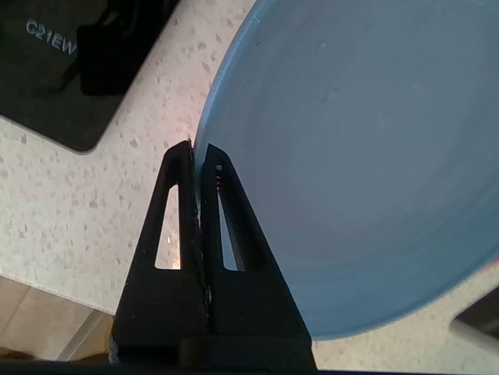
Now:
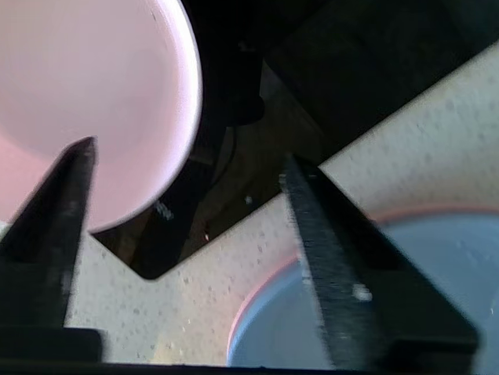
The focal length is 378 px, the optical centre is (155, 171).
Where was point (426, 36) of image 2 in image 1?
out of view
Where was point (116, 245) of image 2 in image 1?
[28, 118]
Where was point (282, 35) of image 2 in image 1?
out of view
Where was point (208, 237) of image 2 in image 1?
[132, 69]
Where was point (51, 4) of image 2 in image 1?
out of view
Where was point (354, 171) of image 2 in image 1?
out of view
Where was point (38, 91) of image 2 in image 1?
out of view
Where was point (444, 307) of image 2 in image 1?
on the gripper
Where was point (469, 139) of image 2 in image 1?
out of view
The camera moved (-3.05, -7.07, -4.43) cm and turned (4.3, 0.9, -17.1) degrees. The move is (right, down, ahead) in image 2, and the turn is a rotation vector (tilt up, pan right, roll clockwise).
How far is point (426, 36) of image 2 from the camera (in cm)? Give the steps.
Match in image 1: out of view, so can't triangulate
Depth by eye ≈ 16.5 cm
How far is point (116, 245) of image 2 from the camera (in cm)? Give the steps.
Match in image 1: (28, 118)
Lens distortion: small
Corrected for the turn = (28, 118) rotated by (-4.3, -0.9, 17.1) degrees = (40, 111)
Disparity in y = 111 − 245 = -134 px
Pixels from centre = 111 − 171 = -60 px
Depth = (focal length × move down − pixels from centre × move ahead) ÷ disparity = (378 × (-7.07) − (-60) × (-4.43)) ÷ (-134) = (-2672.46 − 265.8) ÷ (-134) = -2938.26 ÷ (-134) = 21.9 cm
